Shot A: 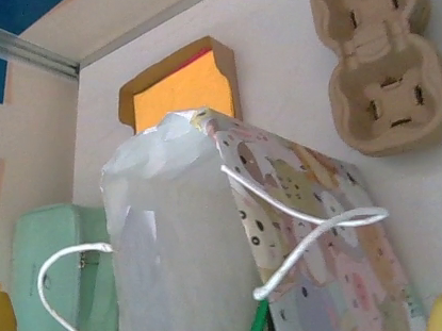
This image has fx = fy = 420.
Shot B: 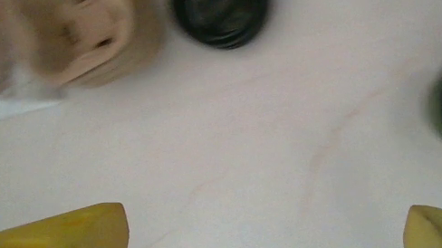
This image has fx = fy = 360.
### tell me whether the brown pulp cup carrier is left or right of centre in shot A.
Right

